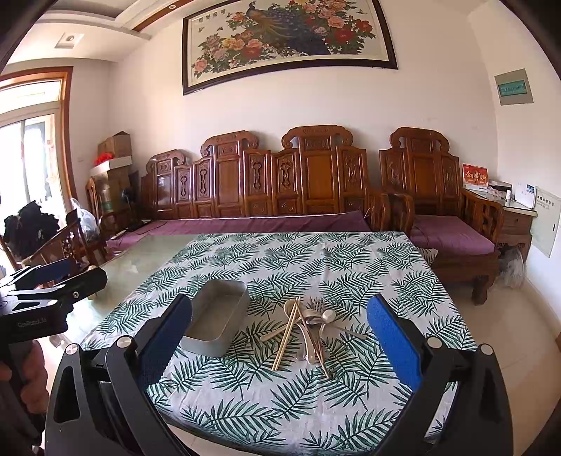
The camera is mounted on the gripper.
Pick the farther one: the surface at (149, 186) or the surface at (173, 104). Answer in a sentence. When the surface at (149, 186) and the surface at (173, 104) are compared by camera distance, the farther is the surface at (149, 186).
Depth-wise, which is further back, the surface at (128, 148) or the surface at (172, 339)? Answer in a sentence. As for the surface at (128, 148) and the surface at (172, 339), the farther away is the surface at (128, 148).
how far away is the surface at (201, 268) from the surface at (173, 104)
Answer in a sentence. The segment joining the surface at (173, 104) and the surface at (201, 268) has a length of 174.4 cm.
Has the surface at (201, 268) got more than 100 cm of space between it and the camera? No
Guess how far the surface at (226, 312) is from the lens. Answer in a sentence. The depth of the surface at (226, 312) is 50.0 cm.
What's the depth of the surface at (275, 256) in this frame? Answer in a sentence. Along the camera's viewing axis, the surface at (275, 256) is 75.9 cm out.
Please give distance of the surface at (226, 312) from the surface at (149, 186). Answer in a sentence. The Euclidean distance from the surface at (226, 312) to the surface at (149, 186) measures 191.9 cm.
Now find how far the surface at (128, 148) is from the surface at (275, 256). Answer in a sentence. In the real scene, the surface at (275, 256) and the surface at (128, 148) are separated by 217.7 cm, point to point.
